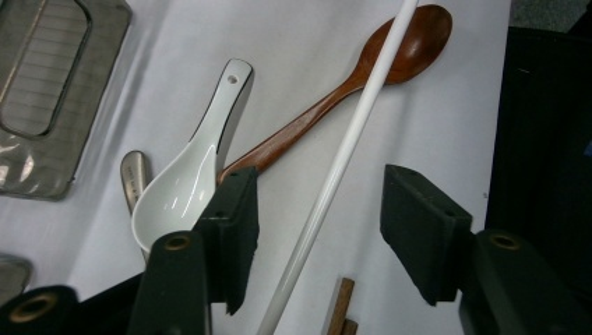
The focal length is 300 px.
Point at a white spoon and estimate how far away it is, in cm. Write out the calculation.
Location: (178, 194)
Edge pixels: (143, 247), (252, 80)
Size in the image = √((252 - 143)² + (247 - 80)²) = 199 px
Real size ≈ 12.4 cm
Distance = focal length × real size / size in the image = 300 × 12.4 / 199 = 18.7 cm
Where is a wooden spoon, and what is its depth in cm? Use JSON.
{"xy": [430, 25], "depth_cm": 18.7}
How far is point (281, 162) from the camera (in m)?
0.196
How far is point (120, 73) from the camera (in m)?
0.215
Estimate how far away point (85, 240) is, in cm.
19.1
